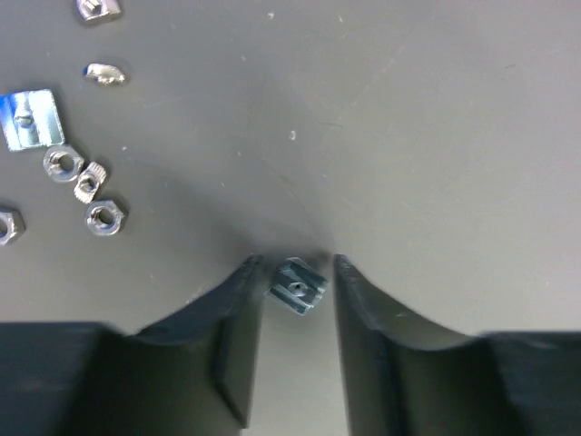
Which side of the hex nut seen at 55,153 do I nudge, right or left, so it ends up farther from the middle of the image? right
As the camera sees it, are both 'the gripper isn't left of the hex nut seen at 55,153' and 'the hex nut seen at 55,153 isn't right of the gripper' true? yes
